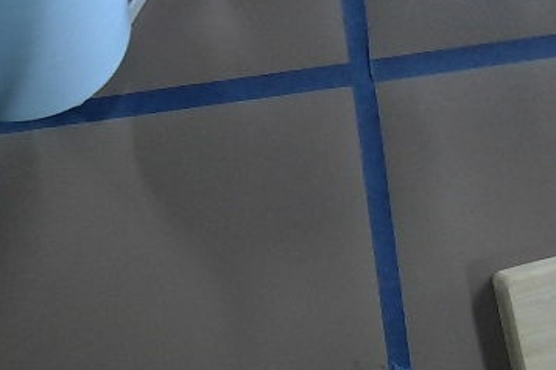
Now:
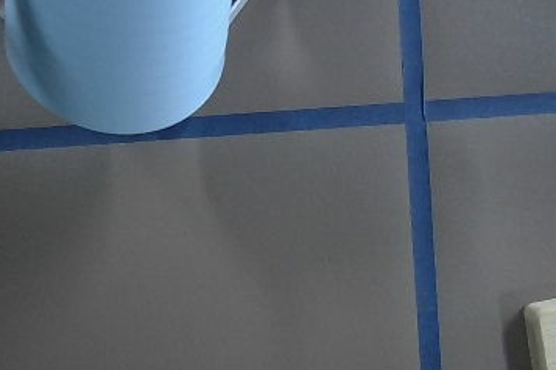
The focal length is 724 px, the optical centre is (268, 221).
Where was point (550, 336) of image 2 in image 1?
[521, 305]
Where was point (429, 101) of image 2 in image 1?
[375, 60]
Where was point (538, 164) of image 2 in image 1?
[498, 120]
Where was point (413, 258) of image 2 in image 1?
[370, 232]
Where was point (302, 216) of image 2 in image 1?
[248, 195]
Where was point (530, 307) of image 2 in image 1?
[498, 275]
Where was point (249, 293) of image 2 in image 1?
[197, 280]
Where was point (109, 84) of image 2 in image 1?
out of view
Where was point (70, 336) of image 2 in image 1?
[8, 340]
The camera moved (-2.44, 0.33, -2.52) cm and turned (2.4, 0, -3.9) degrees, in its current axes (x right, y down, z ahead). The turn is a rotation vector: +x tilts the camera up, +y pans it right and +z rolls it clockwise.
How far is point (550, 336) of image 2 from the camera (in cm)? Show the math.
Same point in image 1: (521, 305)
Lens distortion: small
Without the rotation = (521, 305) rotated by (-2.4, 0, 3.9) degrees = (515, 353)
Disparity in x = 515 - 550 = -35 px
Pixels from centre = 515 - 268 = 247 px
Depth = (focal length * move right - pixels from centre * move ahead) / disparity = (724 * (-2.44) - 247 * (-2.52)) / (-35) = (-1766.56 - (-622.44)) / (-35) = -1144.12 / (-35) = 32.7 cm
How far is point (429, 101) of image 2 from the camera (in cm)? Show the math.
Same point in image 1: (375, 60)
Lens distortion: small
Without the rotation = (375, 60) rotated by (-2.4, 0, 3.9) degrees = (384, 99)
Disparity in x = 384 - 429 = -45 px
Pixels from centre = 384 - 268 = 116 px
Depth = (focal length * move right - pixels from centre * move ahead) / disparity = (724 * (-2.44) - 116 * (-2.52)) / (-45) = (-1766.56 - (-292.32)) / (-45) = -1474.24 / (-45) = 32.8 cm
